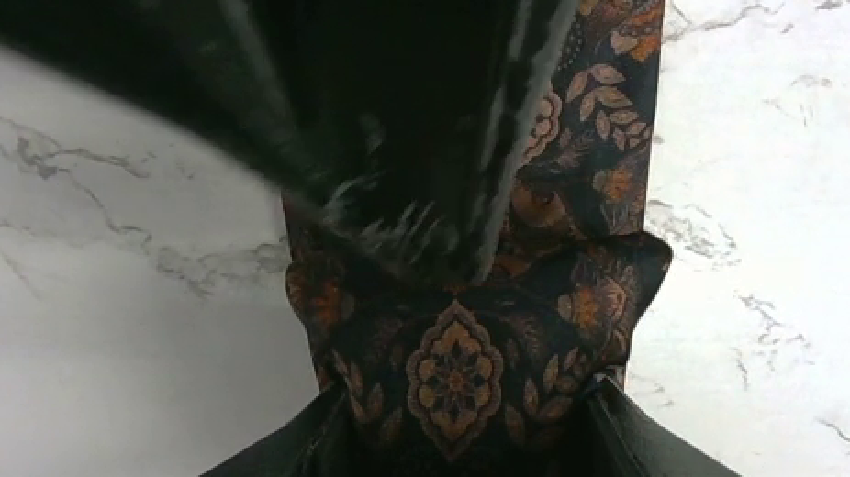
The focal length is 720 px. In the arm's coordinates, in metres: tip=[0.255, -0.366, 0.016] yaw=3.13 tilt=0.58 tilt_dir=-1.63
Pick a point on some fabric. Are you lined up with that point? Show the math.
Fabric: pixel (463, 378)
Going straight down, the gripper lands at: (472, 379)
Gap right in the image ~ -0.001 m
Gap up in the image ~ 0.015 m
Image right, in the arm's axes = (cos(yaw), sin(yaw)) = (cos(3.13), sin(3.13)) = (-1.000, 0.012)
Image up, in the arm's axes = (-sin(yaw), cos(yaw)) = (-0.012, -1.000)
Move = gap right * image right + gap up * image up = -0.001 * (-1.000, 0.012) + 0.015 * (-0.012, -1.000) = (0.001, -0.015) m
New position = tip + move = (0.255, -0.366) + (0.001, -0.015) = (0.256, -0.381) m
Length of the move = sqrt(0.001**2 + (-0.015)**2) = 0.015 m
Lined up (within 0.02 m)? 0.015 < 0.02, so yes
